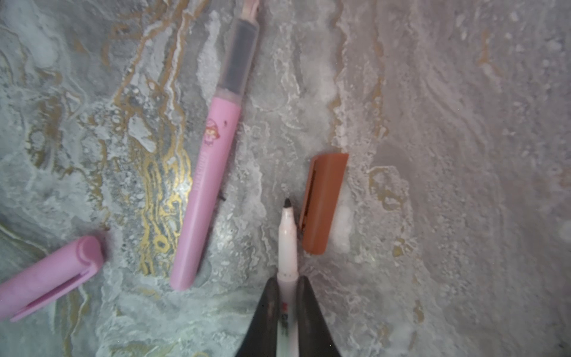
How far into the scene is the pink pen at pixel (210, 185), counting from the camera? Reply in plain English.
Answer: Around 0.084 m.
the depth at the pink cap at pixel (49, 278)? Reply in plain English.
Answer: Depth: 0.085 m.
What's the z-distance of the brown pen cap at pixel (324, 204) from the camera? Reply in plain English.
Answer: The camera is 0.085 m from the brown pen cap at pixel (324, 204).
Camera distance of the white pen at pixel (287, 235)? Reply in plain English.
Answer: I'd estimate 0.088 m.
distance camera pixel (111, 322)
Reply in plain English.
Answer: Close to 0.099 m.
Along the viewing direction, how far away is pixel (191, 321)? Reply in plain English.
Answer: 0.100 m.
